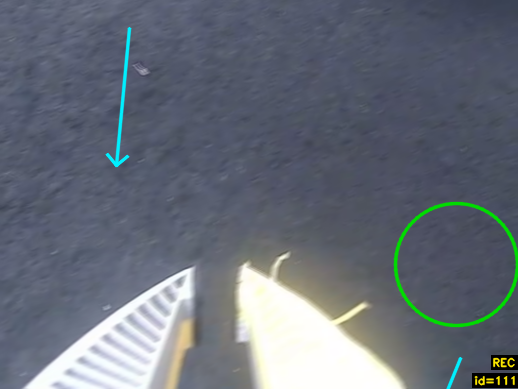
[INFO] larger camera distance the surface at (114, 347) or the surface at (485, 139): the surface at (485, 139)
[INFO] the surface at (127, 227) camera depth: 20.4cm
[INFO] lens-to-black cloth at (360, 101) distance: 25.1cm
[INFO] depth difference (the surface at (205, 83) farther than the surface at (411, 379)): 5.5cm
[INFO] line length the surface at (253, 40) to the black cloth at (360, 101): 6.6cm
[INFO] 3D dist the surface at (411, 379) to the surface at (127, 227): 12.8cm
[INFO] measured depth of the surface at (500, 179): 24.0cm
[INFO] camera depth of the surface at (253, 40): 26.2cm
